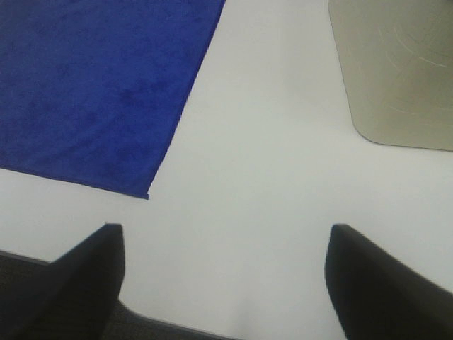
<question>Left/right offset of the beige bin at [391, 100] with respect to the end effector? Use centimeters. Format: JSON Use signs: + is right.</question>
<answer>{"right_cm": 16.6}</answer>
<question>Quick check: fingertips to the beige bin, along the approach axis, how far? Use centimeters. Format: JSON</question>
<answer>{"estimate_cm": 24.2}</answer>
